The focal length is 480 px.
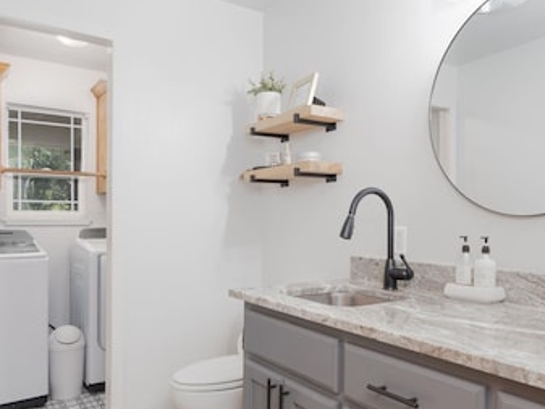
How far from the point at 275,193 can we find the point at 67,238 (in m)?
2.16

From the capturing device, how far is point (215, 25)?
2.89 meters

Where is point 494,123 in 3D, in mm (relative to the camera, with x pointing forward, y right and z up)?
(1691, 804, 292)

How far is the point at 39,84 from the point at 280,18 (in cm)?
228

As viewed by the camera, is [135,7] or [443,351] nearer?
[443,351]

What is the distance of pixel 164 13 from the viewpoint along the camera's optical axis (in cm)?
273

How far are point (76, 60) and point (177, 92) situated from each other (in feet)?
5.67

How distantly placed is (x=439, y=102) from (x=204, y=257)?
1.58 metres

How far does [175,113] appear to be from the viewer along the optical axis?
2739 mm

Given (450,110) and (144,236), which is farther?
(144,236)

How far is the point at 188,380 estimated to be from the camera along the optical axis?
86.7 inches

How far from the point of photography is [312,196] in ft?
8.42

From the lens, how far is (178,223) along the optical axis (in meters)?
2.74

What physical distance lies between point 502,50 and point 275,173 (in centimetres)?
124

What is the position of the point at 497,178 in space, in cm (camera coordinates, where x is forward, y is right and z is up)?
(165, 80, 9)

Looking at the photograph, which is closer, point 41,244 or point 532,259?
point 532,259

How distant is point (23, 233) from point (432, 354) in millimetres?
3518

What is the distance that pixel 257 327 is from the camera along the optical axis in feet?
5.77

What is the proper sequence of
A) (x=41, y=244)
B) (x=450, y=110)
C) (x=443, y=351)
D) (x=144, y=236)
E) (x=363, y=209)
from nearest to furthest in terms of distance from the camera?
(x=443, y=351) < (x=450, y=110) < (x=363, y=209) < (x=144, y=236) < (x=41, y=244)

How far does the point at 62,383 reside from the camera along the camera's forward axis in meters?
3.25

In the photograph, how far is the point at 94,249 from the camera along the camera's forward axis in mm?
3453

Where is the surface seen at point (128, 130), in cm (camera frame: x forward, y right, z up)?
(260, -74, 39)

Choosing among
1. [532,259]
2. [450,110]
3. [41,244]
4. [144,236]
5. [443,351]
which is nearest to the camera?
[443,351]
